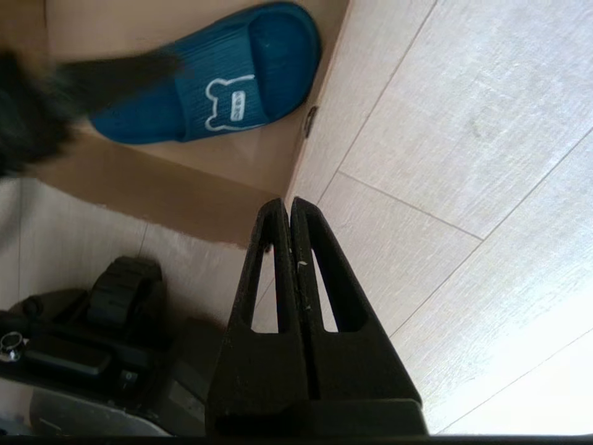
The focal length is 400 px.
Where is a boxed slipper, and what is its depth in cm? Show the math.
Pixel: (222, 86)
Endpoints: (186, 36), (230, 132)
Size in the image = √((230 - 186)² + (132 - 36)²) = 106 px
Physical size ≈ 10.0 cm
Distance from the camera = focal length · physical size / size in the image = 400 · 10.0 / 106 = 37.7 cm
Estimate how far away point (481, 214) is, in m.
0.462
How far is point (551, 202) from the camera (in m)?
0.437
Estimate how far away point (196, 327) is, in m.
0.599
